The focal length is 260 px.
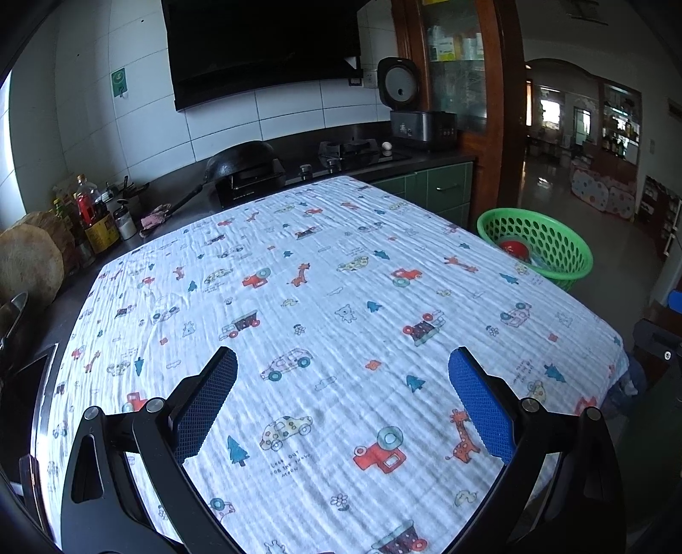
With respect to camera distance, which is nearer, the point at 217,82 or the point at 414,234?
the point at 414,234

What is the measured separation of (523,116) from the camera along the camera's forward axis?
91.9 cm

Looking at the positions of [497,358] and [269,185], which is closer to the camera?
[497,358]

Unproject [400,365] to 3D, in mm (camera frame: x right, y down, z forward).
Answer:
(54, 86, 237)

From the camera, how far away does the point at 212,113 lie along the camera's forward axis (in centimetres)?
89.7

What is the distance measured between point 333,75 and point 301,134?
13.71 inches

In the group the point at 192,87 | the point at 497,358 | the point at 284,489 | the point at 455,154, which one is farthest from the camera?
the point at 455,154

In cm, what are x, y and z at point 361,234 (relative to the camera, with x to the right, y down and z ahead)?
(3.1, -7.0, 45.0)

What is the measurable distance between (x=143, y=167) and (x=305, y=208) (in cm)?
91.7

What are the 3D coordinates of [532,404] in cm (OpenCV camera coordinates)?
(6.2, 4.3, 6.2)

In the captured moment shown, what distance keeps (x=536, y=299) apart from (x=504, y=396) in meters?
0.285

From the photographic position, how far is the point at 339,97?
1137mm

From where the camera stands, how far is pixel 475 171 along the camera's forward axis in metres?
1.124

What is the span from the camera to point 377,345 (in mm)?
260

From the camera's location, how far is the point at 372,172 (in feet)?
2.812

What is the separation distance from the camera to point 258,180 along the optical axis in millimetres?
876

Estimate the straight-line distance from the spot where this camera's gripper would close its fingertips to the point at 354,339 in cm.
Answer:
14.3

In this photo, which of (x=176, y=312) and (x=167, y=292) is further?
(x=167, y=292)

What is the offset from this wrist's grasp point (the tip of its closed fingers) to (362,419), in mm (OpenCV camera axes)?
(17, 86, 66)

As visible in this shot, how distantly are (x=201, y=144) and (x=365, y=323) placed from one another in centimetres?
113.3

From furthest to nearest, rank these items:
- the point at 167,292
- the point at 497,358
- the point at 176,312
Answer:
the point at 167,292, the point at 176,312, the point at 497,358

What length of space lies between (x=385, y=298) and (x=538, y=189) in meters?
3.810

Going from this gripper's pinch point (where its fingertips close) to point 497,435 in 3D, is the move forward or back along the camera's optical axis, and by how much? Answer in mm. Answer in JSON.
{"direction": "back", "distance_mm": 69}

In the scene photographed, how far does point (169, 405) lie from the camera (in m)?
0.064

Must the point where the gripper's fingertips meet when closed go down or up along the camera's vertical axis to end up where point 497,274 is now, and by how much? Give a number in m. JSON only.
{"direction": "up", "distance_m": 0.036}

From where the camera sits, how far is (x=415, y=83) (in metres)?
1.116

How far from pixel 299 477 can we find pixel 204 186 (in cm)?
115.4
